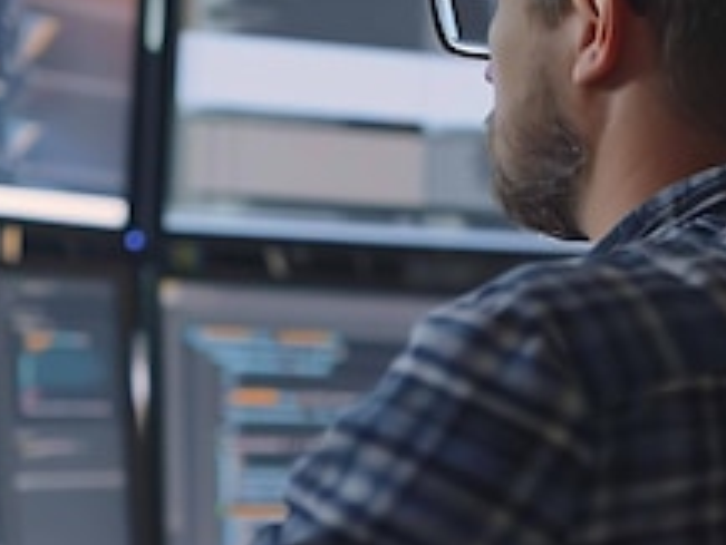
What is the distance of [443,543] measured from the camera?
807mm

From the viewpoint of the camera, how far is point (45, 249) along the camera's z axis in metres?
1.97

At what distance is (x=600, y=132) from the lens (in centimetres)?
108

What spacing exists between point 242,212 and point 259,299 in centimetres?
8

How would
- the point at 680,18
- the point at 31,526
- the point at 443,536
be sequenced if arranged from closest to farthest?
the point at 443,536
the point at 680,18
the point at 31,526

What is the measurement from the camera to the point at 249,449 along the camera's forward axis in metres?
1.82

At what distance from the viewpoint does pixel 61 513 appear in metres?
1.68

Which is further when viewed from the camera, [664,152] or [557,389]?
[664,152]

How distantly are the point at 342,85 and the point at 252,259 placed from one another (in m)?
0.40

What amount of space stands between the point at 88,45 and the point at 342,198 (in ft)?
0.86

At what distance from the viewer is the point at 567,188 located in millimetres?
1105

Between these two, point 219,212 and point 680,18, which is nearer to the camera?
point 680,18

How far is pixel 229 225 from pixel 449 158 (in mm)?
209

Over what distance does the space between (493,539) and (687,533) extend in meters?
0.08

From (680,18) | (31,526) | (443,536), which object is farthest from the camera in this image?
(31,526)

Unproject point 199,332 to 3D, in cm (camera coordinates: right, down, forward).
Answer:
(-13, 5, 180)

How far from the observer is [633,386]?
2.74 ft

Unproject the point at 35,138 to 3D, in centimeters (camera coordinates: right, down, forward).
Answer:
(-25, -10, 173)

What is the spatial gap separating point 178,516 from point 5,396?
227 millimetres

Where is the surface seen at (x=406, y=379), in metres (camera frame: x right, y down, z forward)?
(0.02, 0.04, 0.85)

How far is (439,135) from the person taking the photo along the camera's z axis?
193 centimetres

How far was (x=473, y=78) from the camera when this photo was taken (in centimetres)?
194

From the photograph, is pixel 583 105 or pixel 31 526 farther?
pixel 31 526
